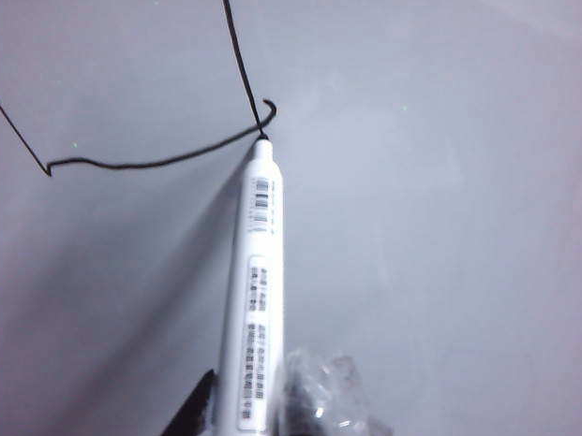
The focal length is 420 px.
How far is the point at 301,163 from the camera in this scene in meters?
0.17

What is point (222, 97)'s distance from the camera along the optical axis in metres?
0.15

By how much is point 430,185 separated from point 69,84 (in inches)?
5.49

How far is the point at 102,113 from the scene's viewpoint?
15.4 centimetres

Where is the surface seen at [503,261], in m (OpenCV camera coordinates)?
(0.094, 0.019, 0.189)

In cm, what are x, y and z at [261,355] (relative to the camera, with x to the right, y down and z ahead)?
(-0.6, 3.1, 9.5)

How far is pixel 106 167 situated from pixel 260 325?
9.9 centimetres

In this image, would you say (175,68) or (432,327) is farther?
(432,327)

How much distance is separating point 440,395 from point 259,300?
184mm

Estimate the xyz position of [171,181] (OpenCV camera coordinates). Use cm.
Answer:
(-4.7, -1.4, 16.7)

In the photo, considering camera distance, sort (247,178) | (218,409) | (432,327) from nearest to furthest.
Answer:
(218,409), (247,178), (432,327)

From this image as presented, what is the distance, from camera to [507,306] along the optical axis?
0.662 ft

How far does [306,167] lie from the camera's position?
167 mm

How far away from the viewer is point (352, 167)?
167mm

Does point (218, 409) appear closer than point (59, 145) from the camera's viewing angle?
Yes

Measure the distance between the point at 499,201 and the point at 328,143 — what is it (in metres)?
0.08

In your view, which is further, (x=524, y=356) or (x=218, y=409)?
(x=524, y=356)

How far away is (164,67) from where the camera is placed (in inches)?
5.81

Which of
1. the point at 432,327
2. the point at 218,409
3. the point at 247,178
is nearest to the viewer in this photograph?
the point at 218,409

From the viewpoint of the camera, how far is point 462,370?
231 millimetres

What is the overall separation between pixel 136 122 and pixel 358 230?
9.8cm

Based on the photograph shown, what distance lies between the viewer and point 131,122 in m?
0.16

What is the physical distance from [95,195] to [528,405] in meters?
0.25
